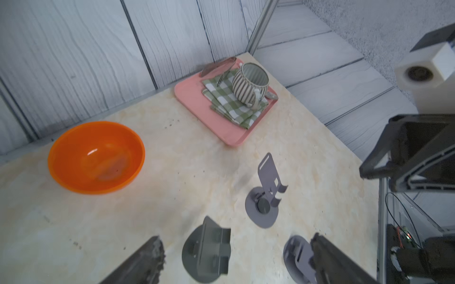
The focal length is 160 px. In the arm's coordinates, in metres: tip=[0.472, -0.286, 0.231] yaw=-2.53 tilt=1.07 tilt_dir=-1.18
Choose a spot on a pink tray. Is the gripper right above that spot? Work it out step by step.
Pink tray: at (231, 133)
Spot straight below the gripper: (198, 248)
Gap right in the image ~ 0.077 m
Gap up in the image ~ 0.243 m
Image right, in the arm's axes = (cos(yaw), sin(yaw)) = (cos(-2.53), sin(-2.53)) = (-0.819, -0.574)
Image up, in the arm's axes = (-sin(yaw), cos(yaw)) = (0.574, -0.819)
Move = gap right * image right + gap up * image up = 0.077 * (-0.819, -0.574) + 0.243 * (0.574, -0.819) = (0.076, -0.243) m
New position = tip + move = (0.472, -0.286) + (0.076, -0.243) = (0.548, -0.529) m
Length of the move = sqrt(0.076**2 + (-0.243)**2) = 0.255 m
Lined up (within 0.02 m)? 0.255 >= 0.02, so no
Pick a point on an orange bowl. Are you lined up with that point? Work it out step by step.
Orange bowl: at (97, 155)
Spot straight below the gripper: (198, 248)
Gap right in the image ~ -0.161 m
Gap up in the image ~ 0.124 m
Image right, in the arm's axes = (cos(yaw), sin(yaw)) = (cos(-2.53), sin(-2.53)) = (-0.819, -0.574)
Image up, in the arm's axes = (-sin(yaw), cos(yaw)) = (0.574, -0.819)
Move = gap right * image right + gap up * image up = -0.161 * (-0.819, -0.574) + 0.124 * (0.574, -0.819) = (0.203, -0.009) m
New position = tip + move = (0.472, -0.286) + (0.203, -0.009) = (0.675, -0.295) m
Length of the move = sqrt(0.203**2 + (-0.009)**2) = 0.203 m
Lined up (within 0.02 m)? 0.203 >= 0.02, so no
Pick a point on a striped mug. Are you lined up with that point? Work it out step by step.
Striped mug: at (244, 83)
Spot straight below the gripper: (198, 248)
Gap right in the image ~ 0.084 m
Gap up in the image ~ 0.343 m
Image right, in the arm's axes = (cos(yaw), sin(yaw)) = (cos(-2.53), sin(-2.53)) = (-0.819, -0.574)
Image up, in the arm's axes = (-sin(yaw), cos(yaw)) = (0.574, -0.819)
Move = gap right * image right + gap up * image up = 0.084 * (-0.819, -0.574) + 0.343 * (0.574, -0.819) = (0.128, -0.329) m
New position = tip + move = (0.472, -0.286) + (0.128, -0.329) = (0.600, -0.615) m
Length of the move = sqrt(0.128**2 + (-0.329)**2) = 0.353 m
Lined up (within 0.02 m)? 0.353 >= 0.02, so no
